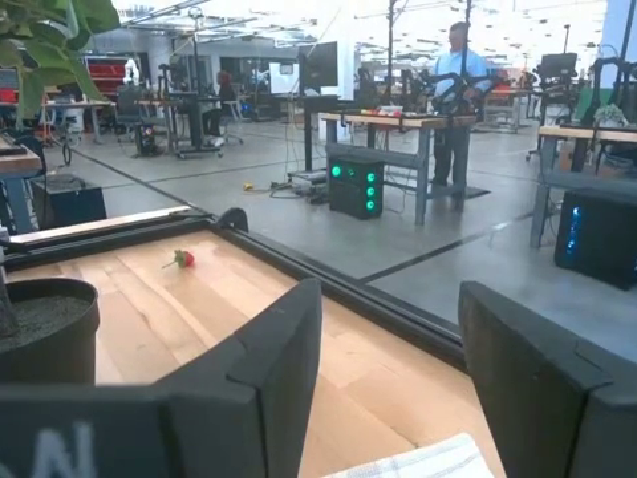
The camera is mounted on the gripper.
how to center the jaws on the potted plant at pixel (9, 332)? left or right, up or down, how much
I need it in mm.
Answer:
left by 261 millimeters; down by 119 millimeters
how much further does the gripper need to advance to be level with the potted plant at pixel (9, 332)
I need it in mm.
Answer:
171 millimeters
